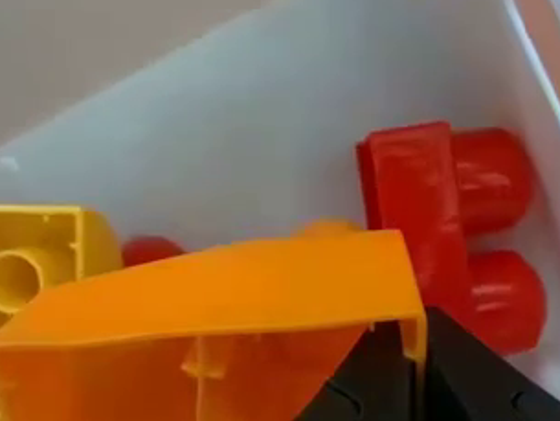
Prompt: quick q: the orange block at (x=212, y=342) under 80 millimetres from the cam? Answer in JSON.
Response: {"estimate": false}

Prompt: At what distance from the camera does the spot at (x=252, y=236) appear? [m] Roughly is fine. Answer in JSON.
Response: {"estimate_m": 0.18}

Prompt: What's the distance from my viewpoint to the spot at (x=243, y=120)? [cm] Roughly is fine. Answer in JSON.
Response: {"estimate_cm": 18}

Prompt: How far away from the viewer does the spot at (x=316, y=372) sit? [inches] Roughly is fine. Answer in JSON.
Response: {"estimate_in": 4}

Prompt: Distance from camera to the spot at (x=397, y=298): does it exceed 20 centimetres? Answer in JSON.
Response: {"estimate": false}

